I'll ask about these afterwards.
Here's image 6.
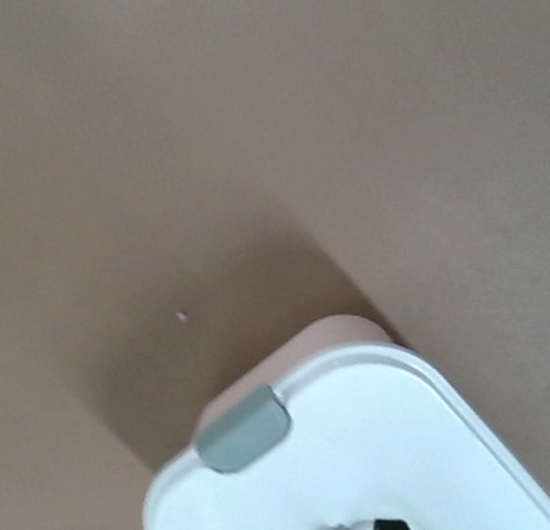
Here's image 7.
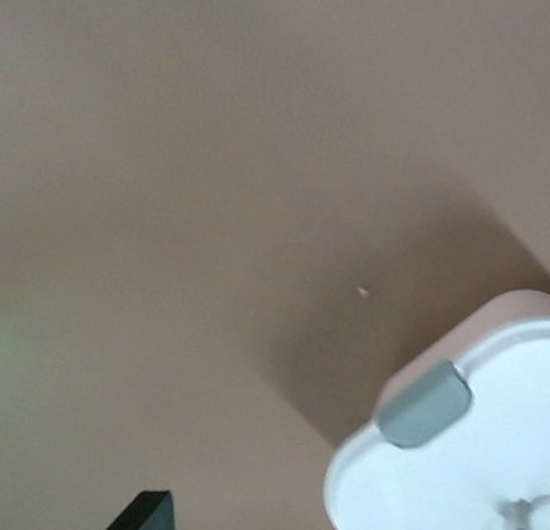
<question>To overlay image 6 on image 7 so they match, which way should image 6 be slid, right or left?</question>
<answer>Right</answer>
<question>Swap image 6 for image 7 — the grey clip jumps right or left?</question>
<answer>Right</answer>
